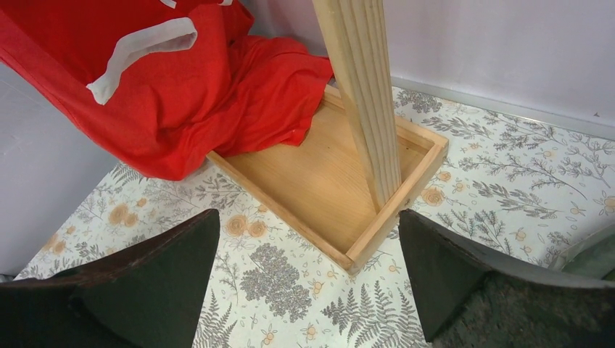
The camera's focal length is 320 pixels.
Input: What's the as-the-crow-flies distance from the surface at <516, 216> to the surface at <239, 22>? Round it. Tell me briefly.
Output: roughly 59 cm
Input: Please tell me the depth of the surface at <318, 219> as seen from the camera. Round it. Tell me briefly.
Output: Its depth is about 50 cm.
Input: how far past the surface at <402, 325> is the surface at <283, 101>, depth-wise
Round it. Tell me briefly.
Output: 19 cm behind.
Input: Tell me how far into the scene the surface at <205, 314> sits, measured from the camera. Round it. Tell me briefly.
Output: Somewhere near 48 cm.
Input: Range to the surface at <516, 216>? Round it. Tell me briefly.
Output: 42 cm or so.
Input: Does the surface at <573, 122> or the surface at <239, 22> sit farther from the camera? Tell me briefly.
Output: The surface at <239, 22> is deeper.
